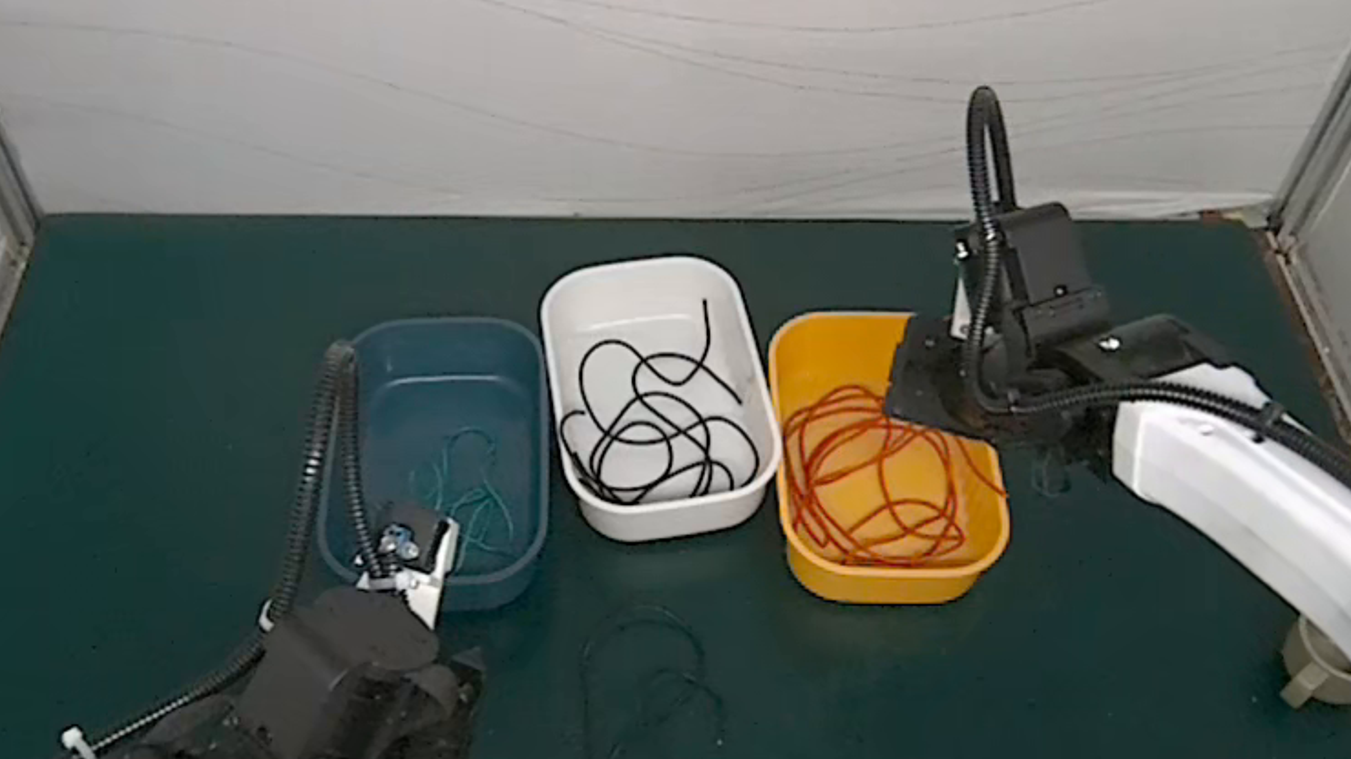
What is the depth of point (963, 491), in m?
1.043
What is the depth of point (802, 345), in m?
1.079
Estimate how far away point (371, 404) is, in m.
1.085
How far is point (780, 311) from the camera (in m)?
1.074
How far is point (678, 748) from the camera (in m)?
0.910
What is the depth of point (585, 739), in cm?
92.7
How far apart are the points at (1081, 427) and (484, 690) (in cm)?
33.6
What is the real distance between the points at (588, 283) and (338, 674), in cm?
59.8
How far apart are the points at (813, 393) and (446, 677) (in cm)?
58.9
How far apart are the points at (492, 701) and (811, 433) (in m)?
0.461
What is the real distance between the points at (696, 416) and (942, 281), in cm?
37.5
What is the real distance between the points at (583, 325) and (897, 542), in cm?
31.1
